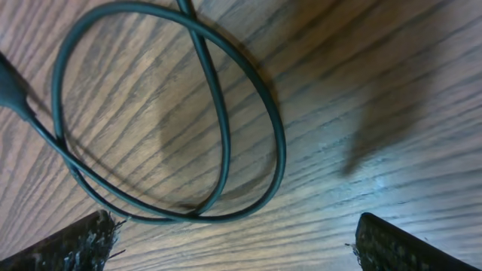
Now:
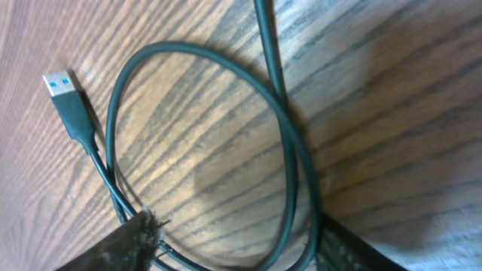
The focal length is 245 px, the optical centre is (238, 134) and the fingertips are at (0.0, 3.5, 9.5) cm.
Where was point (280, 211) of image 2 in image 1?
[218, 142]
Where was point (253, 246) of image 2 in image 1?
[197, 179]
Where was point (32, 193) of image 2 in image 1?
out of view
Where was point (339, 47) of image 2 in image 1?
out of view
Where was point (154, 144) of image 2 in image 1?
[88, 100]
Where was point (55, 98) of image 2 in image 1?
out of view
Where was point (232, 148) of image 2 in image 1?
[164, 93]
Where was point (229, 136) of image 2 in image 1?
[159, 82]
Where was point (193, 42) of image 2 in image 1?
out of view
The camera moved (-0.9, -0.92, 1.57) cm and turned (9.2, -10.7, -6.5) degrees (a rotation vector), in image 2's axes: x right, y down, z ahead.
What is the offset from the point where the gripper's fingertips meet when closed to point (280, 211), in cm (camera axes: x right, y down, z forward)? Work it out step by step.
Same point in image 1: (218, 142)
Lens distortion: small
Corrected for the turn = (218, 142) rotated by (-9.2, 10.7, 6.5) degrees = (261, 182)
Disparity in y = 182 - 211 = -29 px
Pixels from centre = 182 - 134 = 48 px
Depth = (focal length · move down - pixels from centre · move ahead) / disparity = (245 · (-0.92) - 48 · 1.57) / (-29) = (-225.4 - 75.36) / (-29) = -300.76 / (-29) = 10.4 cm
Right of the camera = (x - centre x) · depth / focal length = (280 - 238) · 10.4 / 245 = 1.8 cm
Down from the camera = (y - centre y) · depth / focal length = (211 - 134) · 10.4 / 245 = 3.3 cm
Offset = (right, down, depth) - fingertips = (1.8, 3.3, 10.4) - (0.0, 3.5, 9.5) = (1.8, -0.2, 0.9) cm
If I closed now, would that point be between the fingertips? maybe
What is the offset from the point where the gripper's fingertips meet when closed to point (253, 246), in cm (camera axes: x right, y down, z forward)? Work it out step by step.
Same point in image 1: (197, 179)
Lens distortion: small
Corrected for the turn = (197, 179) rotated by (-9.2, 10.7, 6.5) degrees = (235, 218)
Disparity in y = 218 - 246 = -28 px
Pixels from centre = 218 - 134 = 84 px
Depth = (focal length · move down - pixels from centre · move ahead) / disparity = (245 · (-0.92) - 84 · 1.57) / (-28) = (-225.4 - 131.88) / (-28) = -357.28 / (-28) = 12.8 cm
Right of the camera = (x - centre x) · depth / focal length = (253 - 238) · 12.8 / 245 = 0.8 cm
Down from the camera = (y - centre y) · depth / focal length = (246 - 134) · 12.8 / 245 = 5.9 cm
Offset = (right, down, depth) - fingertips = (0.8, 5.9, 12.8) - (0.0, 3.5, 9.5) = (0.8, 2.4, 3.3) cm
If I closed now, would that point be between the fingertips? no
